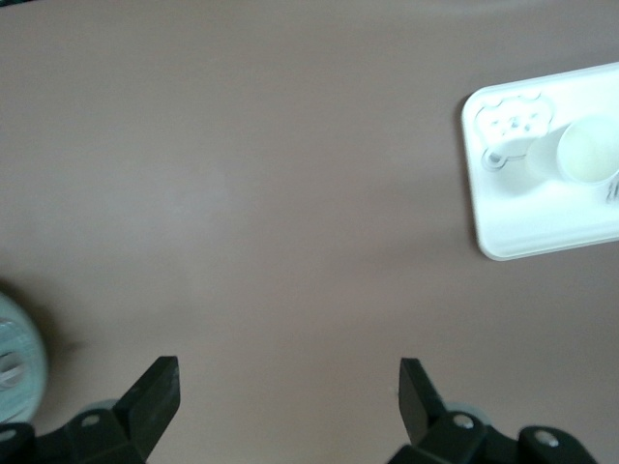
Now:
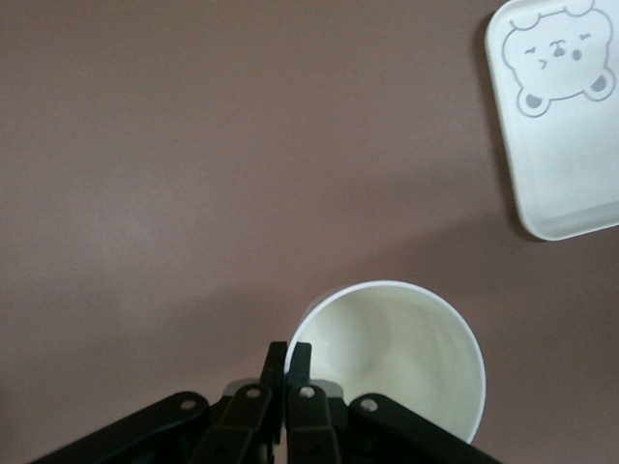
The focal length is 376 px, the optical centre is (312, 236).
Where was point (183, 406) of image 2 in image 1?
on the gripper
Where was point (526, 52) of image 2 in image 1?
[492, 123]
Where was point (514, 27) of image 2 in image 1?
[484, 105]
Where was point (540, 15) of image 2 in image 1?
[503, 98]
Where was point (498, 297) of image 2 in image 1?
[458, 294]
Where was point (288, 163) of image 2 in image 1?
[316, 188]
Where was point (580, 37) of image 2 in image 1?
[531, 115]
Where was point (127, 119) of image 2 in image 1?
[206, 148]
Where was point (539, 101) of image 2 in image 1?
[499, 158]
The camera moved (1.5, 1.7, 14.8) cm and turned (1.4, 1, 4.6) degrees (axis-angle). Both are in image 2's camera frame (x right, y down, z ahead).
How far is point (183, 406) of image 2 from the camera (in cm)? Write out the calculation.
Match in image 1: it moves with the camera, so can't triangulate
Depth ≈ 11.0 cm
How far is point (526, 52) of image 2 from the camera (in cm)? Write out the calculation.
Match in image 1: (492, 123)
Lens distortion: small
With the camera's turn undone = (492, 123) rotated by (-1.4, -1, -4.6) degrees = (474, 120)
Parallax in y = 120 - 52 = 68 px
Pixels from centre = 120 - 236 = -116 px
Depth = (focal length · move down - pixels from centre · move ahead) / parallax = (376 · 1.7 - (-116) · 14.8) / 68 = (639.2 - (-1716.8)) / 68 = 2356 / 68 = 34.6 cm
